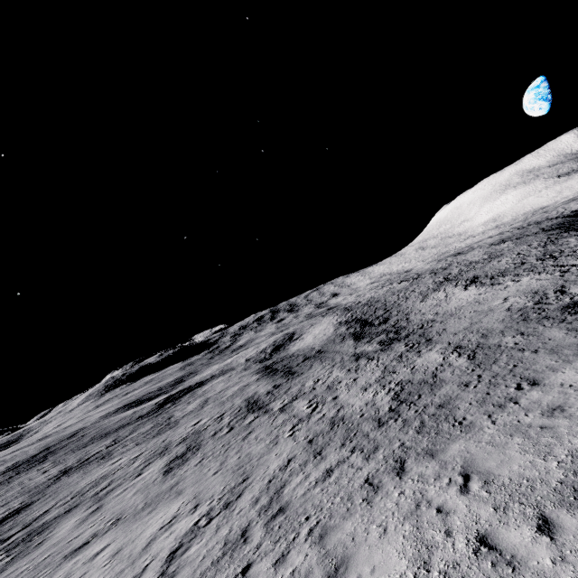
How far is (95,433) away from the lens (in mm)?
44906

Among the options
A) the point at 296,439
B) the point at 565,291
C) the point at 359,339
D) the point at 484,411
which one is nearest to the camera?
the point at 484,411

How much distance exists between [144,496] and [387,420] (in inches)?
584

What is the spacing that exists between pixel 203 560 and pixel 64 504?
822 inches

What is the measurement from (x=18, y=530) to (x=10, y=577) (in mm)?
8975

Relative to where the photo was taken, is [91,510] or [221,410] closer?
[91,510]

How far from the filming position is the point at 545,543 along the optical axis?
15.5 feet

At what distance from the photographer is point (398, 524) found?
665cm

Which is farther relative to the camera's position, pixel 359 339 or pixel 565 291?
pixel 359 339

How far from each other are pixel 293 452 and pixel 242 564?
6.58 m

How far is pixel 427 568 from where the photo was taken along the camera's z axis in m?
5.21

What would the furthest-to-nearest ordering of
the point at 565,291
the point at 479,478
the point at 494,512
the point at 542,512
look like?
the point at 565,291 → the point at 479,478 → the point at 494,512 → the point at 542,512

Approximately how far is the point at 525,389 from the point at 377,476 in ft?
22.4

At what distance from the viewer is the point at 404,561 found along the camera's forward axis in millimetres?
5590

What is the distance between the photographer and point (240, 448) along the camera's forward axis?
1800cm

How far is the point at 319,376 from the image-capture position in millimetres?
28109

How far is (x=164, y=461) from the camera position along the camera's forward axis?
865 inches

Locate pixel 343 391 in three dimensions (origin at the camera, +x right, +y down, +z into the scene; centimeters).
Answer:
(393, 737, 2077)

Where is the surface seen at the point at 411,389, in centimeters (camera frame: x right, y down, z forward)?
(674, 555, 1592)

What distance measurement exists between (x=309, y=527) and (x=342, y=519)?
1.02m

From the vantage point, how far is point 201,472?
54.9ft

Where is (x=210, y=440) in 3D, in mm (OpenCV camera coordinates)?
(-6023, 11663, 22281)

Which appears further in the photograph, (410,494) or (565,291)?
(565,291)
